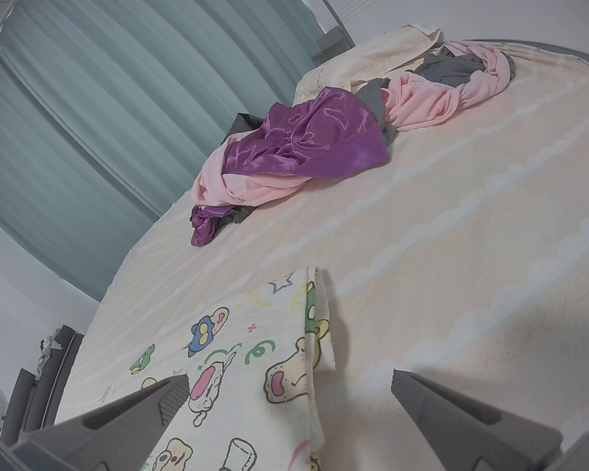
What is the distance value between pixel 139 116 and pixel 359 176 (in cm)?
163.8

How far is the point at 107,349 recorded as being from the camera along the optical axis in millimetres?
397

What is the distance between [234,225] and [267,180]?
0.121m

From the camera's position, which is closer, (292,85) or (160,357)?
(160,357)

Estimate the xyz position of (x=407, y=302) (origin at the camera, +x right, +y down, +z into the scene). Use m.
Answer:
(0.072, 0.040, 0.124)

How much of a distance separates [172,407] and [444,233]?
0.193 m

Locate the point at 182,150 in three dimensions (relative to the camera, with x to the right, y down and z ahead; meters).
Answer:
(-0.775, -0.616, 1.389)

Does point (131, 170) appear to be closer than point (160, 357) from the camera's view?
No

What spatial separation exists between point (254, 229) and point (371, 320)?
225 millimetres

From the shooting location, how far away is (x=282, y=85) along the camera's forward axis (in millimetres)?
1343

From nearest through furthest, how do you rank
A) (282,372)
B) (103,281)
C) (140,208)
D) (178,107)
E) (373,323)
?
(282,372) → (373,323) → (178,107) → (140,208) → (103,281)

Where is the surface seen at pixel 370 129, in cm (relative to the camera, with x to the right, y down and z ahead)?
(8.6, -12.3, 23.6)

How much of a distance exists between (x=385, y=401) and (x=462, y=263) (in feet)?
0.319

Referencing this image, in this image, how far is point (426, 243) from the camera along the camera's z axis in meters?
0.145

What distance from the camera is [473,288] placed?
0.344 ft

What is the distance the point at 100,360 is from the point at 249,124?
70.4cm

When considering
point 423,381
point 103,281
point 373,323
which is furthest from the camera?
point 103,281

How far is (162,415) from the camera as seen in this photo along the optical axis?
5.6cm

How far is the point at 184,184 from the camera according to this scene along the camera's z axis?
4.970 ft

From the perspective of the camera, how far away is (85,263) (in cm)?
159.7

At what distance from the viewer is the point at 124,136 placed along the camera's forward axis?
1222mm

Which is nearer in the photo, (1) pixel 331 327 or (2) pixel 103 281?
(1) pixel 331 327

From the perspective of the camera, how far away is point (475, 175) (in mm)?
159
